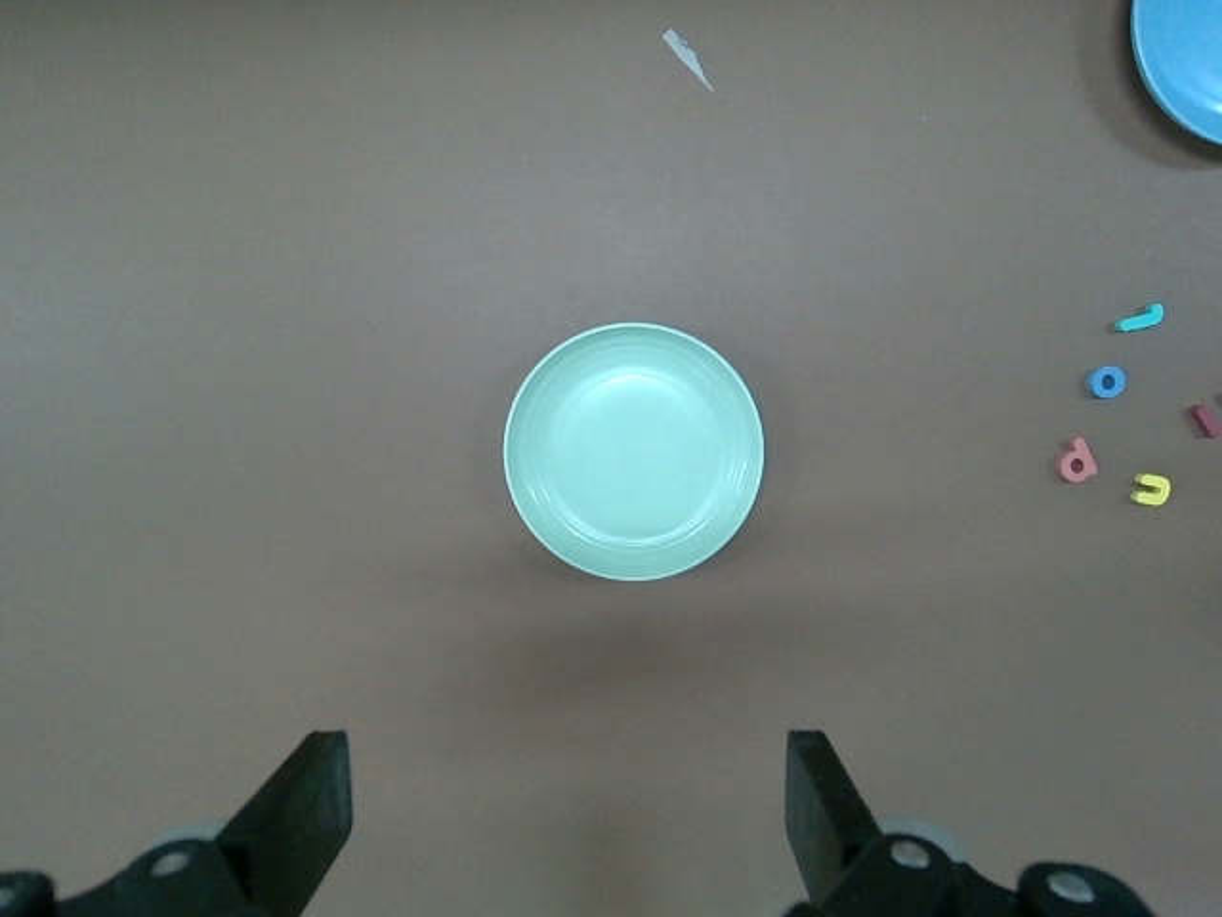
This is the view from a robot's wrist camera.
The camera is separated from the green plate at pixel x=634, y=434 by 58.3 centimeters.
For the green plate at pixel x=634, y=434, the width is 19.6 centimeters.
